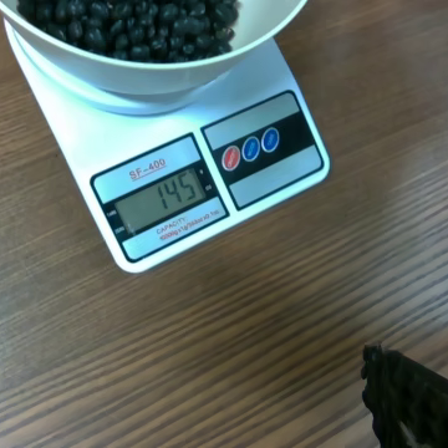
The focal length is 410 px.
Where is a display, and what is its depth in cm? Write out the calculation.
Location: (176, 193)
Opposite edges: (122, 219), (198, 181)
Apparent size = sqrt((198 - 122)^2 + (219 - 181)^2) = 85 px
Actual size ≈ 5.0 cm
Distance from the camera = focal length * actual size / apparent size = 410 * 5.0 / 85 = 24.1 cm
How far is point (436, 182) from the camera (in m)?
0.296
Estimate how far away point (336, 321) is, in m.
0.270
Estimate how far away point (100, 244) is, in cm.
24.9
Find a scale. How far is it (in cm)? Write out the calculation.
Location: (189, 159)
Opposite edges: (63, 152), (278, 49)
Apparent size = sqrt((278 - 63)^2 + (152 - 49)^2) = 238 px
Actual size ≈ 15.0 cm
Distance from the camera = focal length * actual size / apparent size = 410 * 15.0 / 238 = 25.8 cm
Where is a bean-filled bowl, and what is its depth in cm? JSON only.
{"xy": [142, 47], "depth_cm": 20.5}
